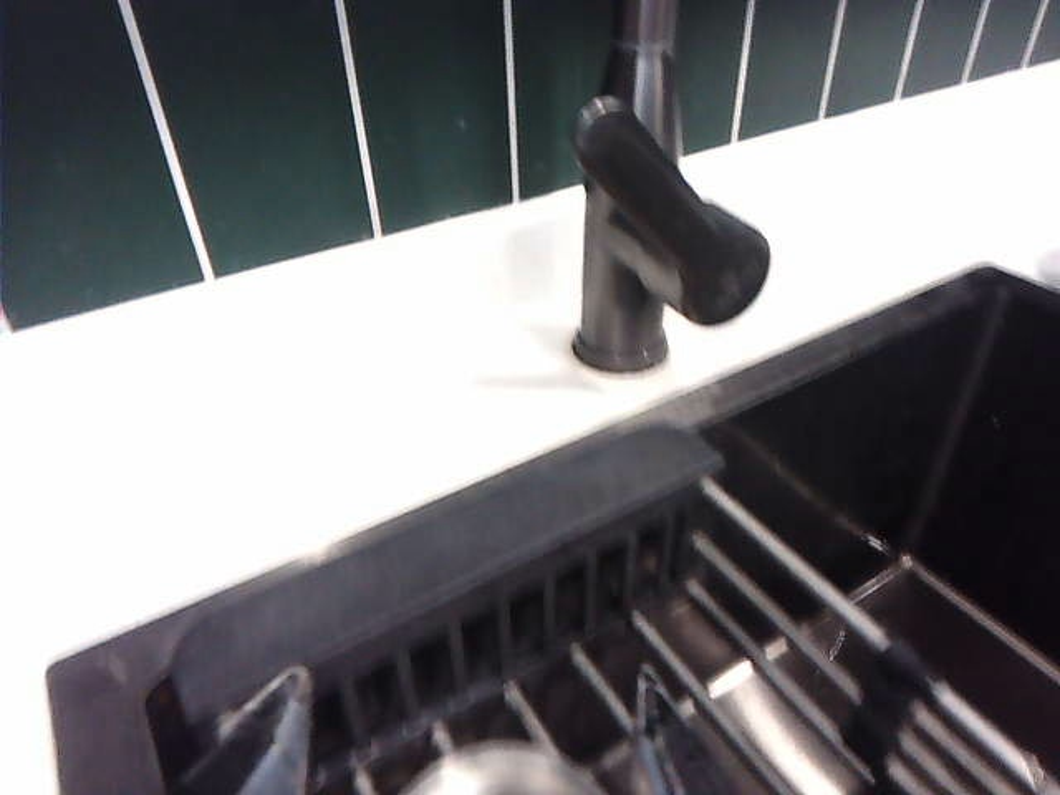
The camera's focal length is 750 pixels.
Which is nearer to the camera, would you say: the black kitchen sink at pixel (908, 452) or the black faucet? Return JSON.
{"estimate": "black faucet"}
